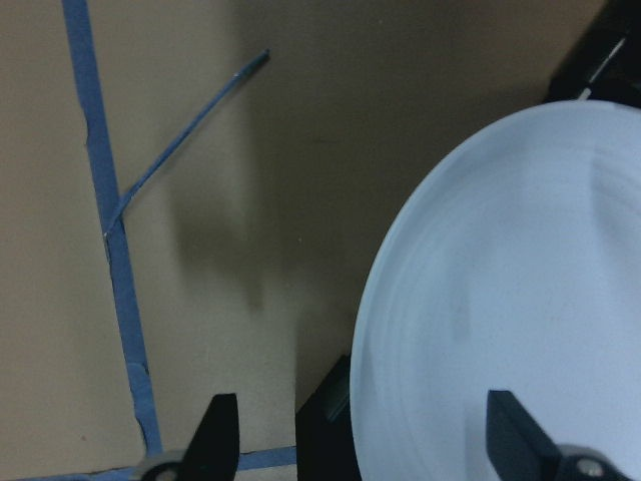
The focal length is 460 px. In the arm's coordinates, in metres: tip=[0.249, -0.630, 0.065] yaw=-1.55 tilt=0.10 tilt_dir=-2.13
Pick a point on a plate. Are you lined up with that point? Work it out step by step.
Plate: at (504, 286)
Going straight down, the gripper lands at: (356, 400)
Error right in the picture ≈ 0.069 m
Error up in the picture ≈ 0.031 m
Picture right, in the arm's axes = (cos(yaw), sin(yaw)) = (cos(-1.55), sin(-1.55)) = (0.021, -1.000)
Picture up, in the arm's axes = (-sin(yaw), cos(yaw)) = (1.000, 0.021)
Move = error right · picture right + error up · picture up = 0.069 · (0.021, -1.000) + 0.031 · (1.000, 0.021) = (0.032, -0.068) m
Target = tip + move = (0.249, -0.630) + (0.032, -0.068) = (0.281, -0.698) m
Length of the move = √(0.032² + (-0.068)²) = 0.075 m
Lined up (within 0.02 m)? 0.075 ≥ 0.02, so no
